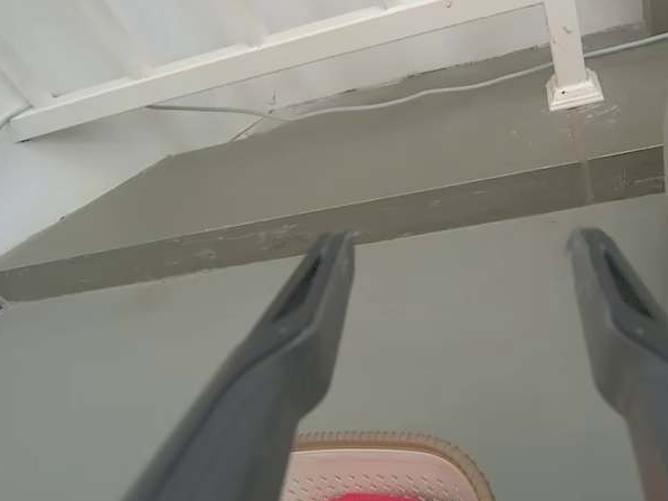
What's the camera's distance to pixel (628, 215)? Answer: Its depth is about 60.7 cm.
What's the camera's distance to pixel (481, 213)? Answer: Its depth is about 69.4 cm.
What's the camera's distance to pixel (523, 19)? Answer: Its depth is about 84.4 cm.
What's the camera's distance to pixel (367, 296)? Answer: Its depth is about 71.0 cm.
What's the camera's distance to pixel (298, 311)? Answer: Its depth is about 9.1 cm.
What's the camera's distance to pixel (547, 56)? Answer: Its depth is about 79.6 cm.
